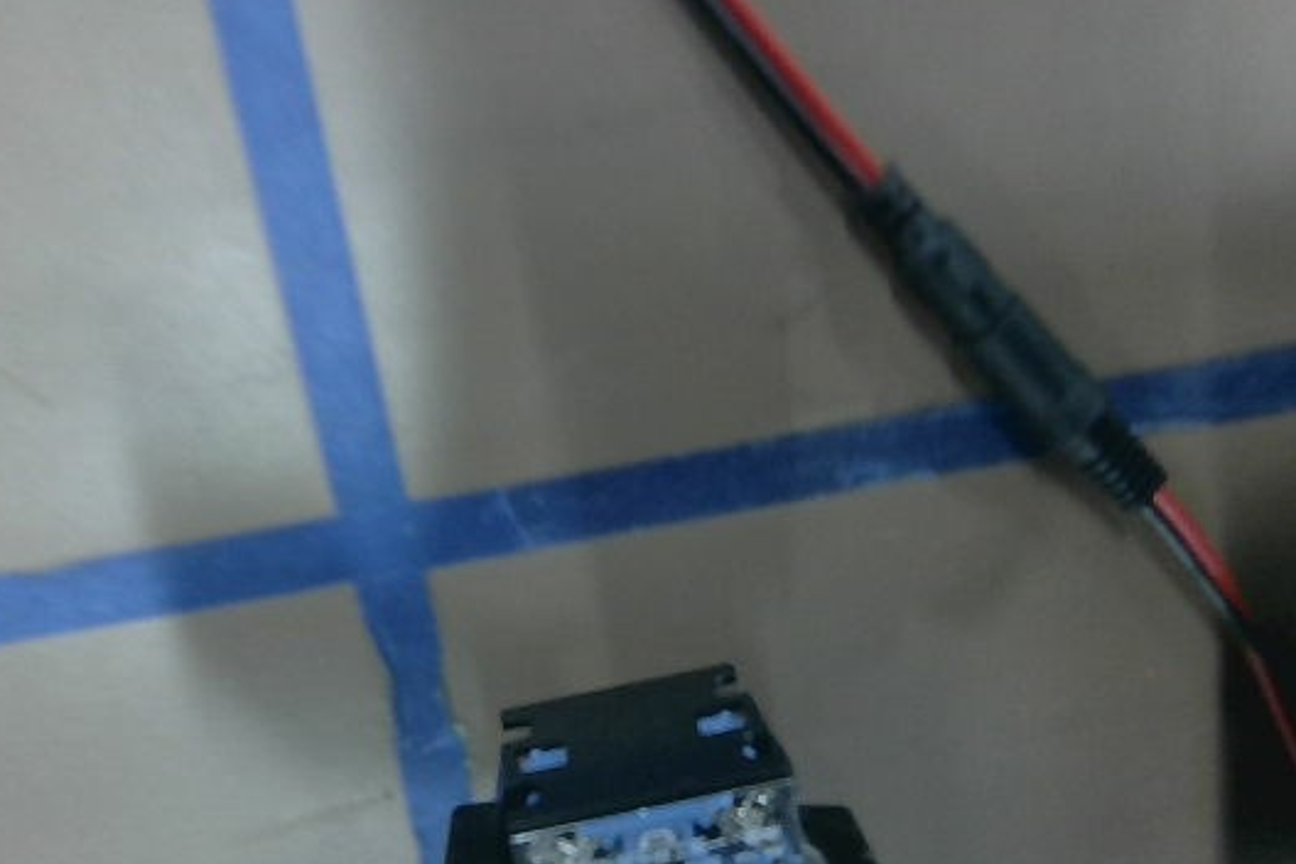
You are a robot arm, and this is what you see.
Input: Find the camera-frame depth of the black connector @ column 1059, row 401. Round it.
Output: about 15 centimeters
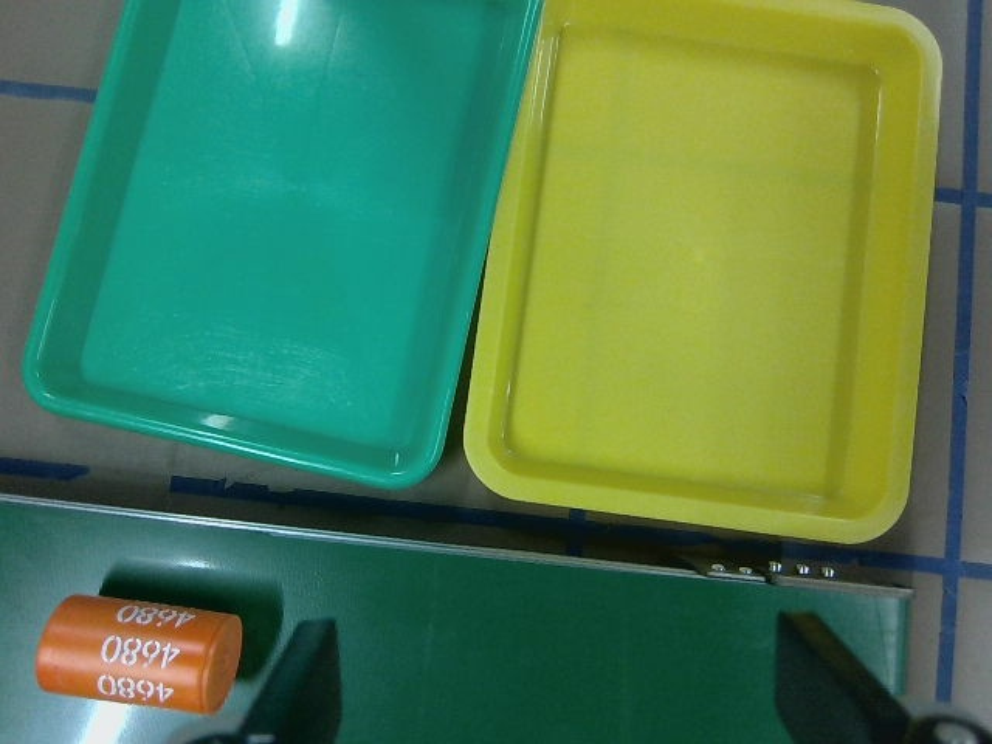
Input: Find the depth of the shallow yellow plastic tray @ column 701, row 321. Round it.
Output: about 45 centimeters
